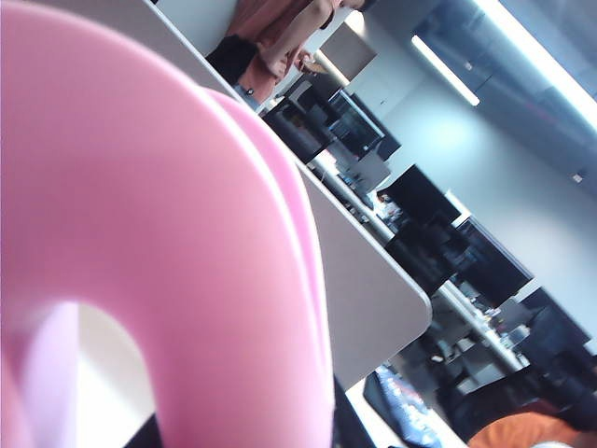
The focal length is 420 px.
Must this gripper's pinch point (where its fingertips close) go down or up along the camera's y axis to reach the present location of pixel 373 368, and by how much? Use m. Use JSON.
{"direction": "down", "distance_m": 0.148}

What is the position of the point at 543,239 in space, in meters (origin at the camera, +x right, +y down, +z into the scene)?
(2.382, 0.167, 4.243)

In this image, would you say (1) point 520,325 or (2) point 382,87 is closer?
(1) point 520,325

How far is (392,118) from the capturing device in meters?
4.919

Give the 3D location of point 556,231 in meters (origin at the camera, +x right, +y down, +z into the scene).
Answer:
(2.495, 0.092, 4.214)

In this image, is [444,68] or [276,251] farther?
[444,68]

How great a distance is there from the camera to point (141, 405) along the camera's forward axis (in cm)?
53.5

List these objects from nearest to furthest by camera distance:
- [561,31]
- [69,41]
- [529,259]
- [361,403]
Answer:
1. [69,41]
2. [361,403]
3. [561,31]
4. [529,259]

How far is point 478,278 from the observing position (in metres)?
3.381

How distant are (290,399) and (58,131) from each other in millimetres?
55

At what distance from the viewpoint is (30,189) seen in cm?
6.5

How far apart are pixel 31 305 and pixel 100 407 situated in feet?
1.636

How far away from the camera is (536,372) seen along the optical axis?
2.328m

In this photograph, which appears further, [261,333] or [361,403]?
[361,403]

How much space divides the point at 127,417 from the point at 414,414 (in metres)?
0.754

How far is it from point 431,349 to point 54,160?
364.7 cm

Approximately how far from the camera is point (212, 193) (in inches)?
2.56

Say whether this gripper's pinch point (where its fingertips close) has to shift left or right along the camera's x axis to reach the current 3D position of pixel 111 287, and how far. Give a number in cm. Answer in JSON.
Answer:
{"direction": "left", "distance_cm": 2.2}

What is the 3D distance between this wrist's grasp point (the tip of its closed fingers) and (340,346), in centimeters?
46.5

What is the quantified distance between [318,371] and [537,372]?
2707 mm

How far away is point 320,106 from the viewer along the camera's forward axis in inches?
120.53

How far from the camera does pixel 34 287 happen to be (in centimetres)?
7.1

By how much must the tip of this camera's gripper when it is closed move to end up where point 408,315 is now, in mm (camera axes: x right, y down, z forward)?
(135, 74, 417)

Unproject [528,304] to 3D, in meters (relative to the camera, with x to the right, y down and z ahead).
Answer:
(1.891, 0.691, 3.592)

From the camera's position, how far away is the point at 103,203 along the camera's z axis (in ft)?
0.215

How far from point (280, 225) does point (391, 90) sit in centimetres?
521.0

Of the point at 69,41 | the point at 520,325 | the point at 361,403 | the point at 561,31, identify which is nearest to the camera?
the point at 69,41
